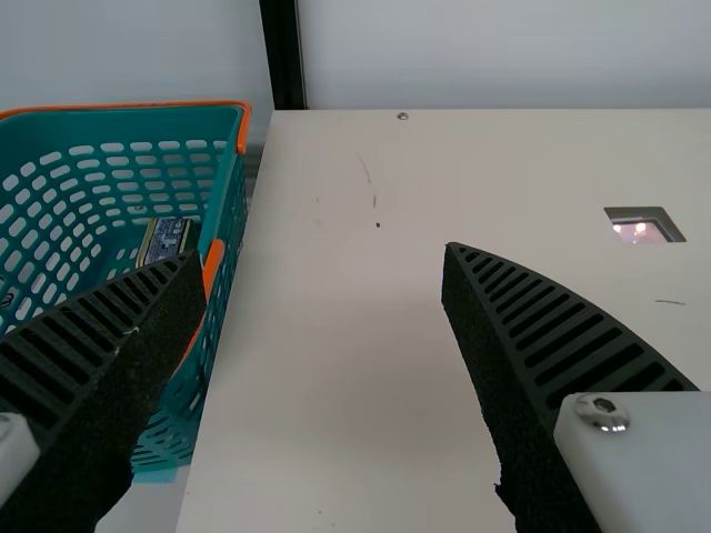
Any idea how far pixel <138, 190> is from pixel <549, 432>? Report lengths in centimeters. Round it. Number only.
58
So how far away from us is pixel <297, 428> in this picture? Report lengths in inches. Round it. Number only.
11
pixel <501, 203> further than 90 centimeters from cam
no
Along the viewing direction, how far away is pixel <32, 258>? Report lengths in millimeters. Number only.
461
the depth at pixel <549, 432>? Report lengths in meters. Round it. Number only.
0.07
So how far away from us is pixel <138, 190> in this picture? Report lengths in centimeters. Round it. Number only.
55
